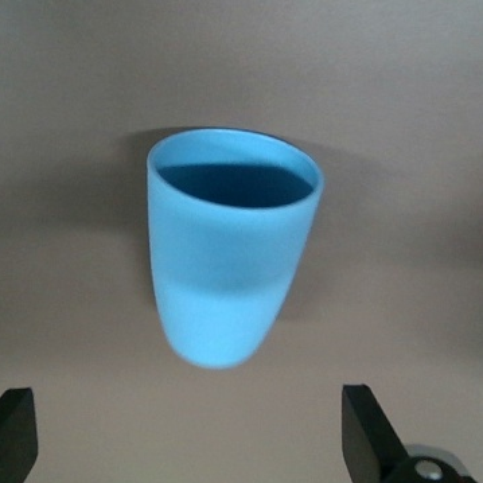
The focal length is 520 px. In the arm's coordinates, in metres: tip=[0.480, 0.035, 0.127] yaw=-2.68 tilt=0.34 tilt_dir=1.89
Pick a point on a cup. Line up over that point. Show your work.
Cup: pixel (234, 194)
Spot straight below the gripper: (205, 276)
Offset right in the picture ≈ 0.012 m
Offset up in the picture ≈ 0.013 m
Picture right, in the arm's axes = (cos(yaw), sin(yaw)) = (cos(-2.68), sin(-2.68)) = (-0.895, -0.445)
Picture up, in the arm's axes = (-sin(yaw), cos(yaw)) = (0.445, -0.895)
Move = offset right · picture right + offset up · picture up = 0.012 · (-0.895, -0.445) + 0.013 · (0.445, -0.895) = (-0.005, -0.017) m
Goal = tip + move = (0.480, 0.035) + (-0.005, -0.017) = (0.475, 0.018) m
Distance to move = √((-0.005)² + (-0.017)²) = 0.018 m
Already lined up (within 0.02 m)? 0.018 < 0.02, so yes
